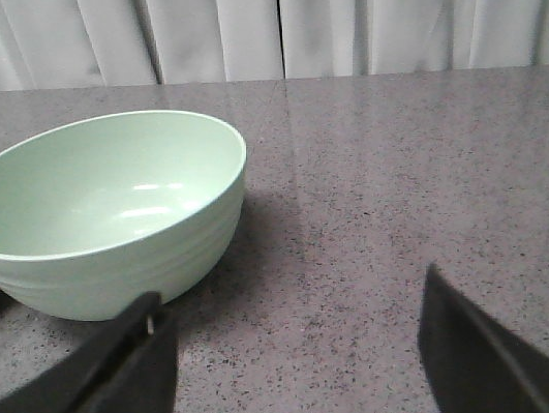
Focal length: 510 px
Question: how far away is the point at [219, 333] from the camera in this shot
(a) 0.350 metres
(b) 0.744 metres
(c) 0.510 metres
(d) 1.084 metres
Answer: a

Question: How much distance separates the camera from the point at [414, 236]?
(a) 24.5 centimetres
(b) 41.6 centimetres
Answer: b

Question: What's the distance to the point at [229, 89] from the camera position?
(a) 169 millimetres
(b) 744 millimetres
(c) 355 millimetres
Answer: b

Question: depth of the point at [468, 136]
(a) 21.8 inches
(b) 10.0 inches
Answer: a

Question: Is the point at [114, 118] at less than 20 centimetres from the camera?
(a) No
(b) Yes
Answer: a

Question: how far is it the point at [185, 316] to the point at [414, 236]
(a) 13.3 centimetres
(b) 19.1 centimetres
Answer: b

